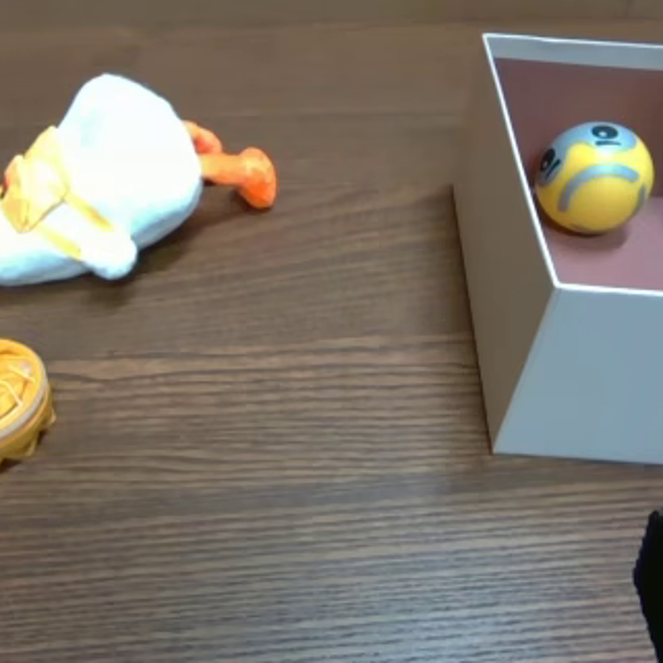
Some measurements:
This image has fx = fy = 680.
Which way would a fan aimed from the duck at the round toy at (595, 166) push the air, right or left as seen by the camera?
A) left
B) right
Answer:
B
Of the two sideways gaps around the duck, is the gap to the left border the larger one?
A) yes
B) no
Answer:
B
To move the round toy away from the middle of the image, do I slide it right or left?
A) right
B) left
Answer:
A
